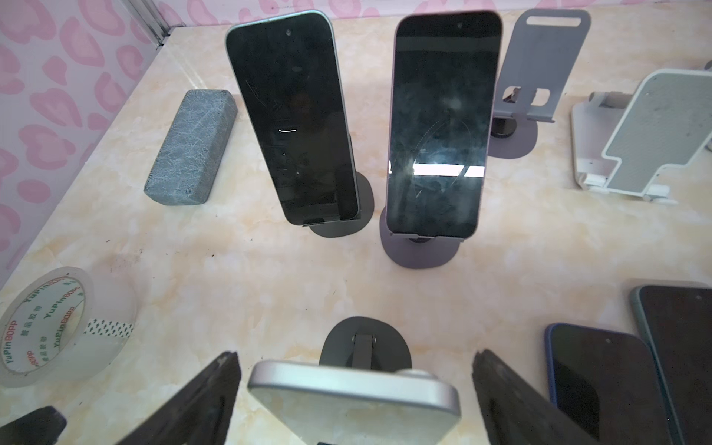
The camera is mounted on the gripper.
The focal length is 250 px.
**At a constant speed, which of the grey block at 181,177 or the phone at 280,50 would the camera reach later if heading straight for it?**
the grey block

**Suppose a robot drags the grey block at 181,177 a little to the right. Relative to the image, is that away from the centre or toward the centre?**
toward the centre

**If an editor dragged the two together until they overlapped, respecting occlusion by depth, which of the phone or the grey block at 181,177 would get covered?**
the grey block

